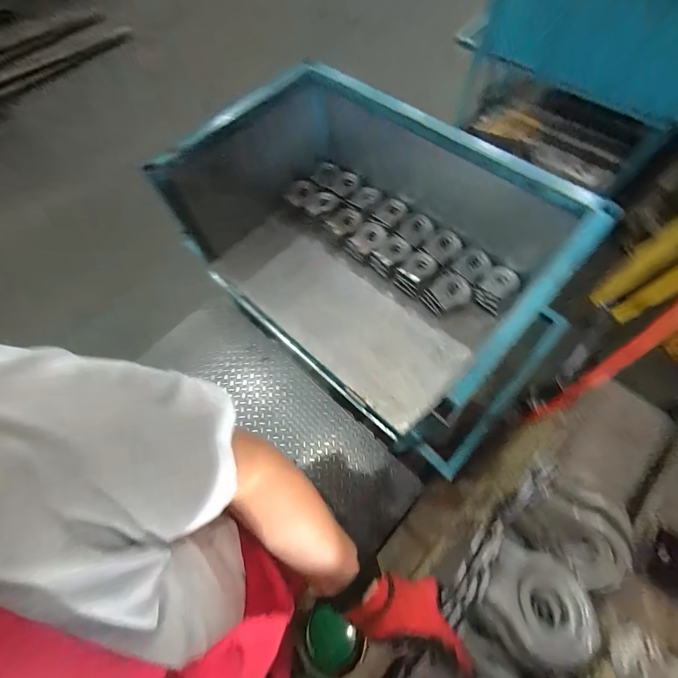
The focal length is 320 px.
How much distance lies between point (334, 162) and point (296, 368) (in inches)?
31.29

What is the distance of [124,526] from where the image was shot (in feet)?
0.480

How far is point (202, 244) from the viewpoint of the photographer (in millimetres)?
1110

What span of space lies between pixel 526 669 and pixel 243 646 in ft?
1.149

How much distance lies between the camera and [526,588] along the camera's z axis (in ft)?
1.229

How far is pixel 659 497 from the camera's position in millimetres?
453

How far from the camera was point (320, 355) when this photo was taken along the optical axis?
1.172 meters

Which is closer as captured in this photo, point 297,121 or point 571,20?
point 297,121

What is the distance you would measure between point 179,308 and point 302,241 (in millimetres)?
576

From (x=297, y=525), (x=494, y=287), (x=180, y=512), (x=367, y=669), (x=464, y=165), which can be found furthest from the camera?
(x=494, y=287)

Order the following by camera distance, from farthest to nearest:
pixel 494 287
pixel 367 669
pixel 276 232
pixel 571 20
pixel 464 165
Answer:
1. pixel 571 20
2. pixel 276 232
3. pixel 494 287
4. pixel 464 165
5. pixel 367 669

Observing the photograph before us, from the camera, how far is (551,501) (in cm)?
40.0

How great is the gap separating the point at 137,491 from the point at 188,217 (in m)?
1.067

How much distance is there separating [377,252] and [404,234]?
12.2 cm

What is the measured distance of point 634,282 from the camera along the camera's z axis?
0.451 metres

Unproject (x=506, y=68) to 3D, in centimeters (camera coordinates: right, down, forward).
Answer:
(90.9, -146.6, 174.1)

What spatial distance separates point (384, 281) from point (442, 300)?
20.2 cm

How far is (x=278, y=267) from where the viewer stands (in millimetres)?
1183

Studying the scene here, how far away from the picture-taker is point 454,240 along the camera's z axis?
1.039 m

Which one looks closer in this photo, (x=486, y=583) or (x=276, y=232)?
(x=486, y=583)

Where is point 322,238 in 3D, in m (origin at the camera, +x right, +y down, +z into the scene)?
(-0.062, -0.367, 1.177)

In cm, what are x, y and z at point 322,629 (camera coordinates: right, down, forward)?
(-2.2, 39.6, 43.8)

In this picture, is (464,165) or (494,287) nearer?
(464,165)
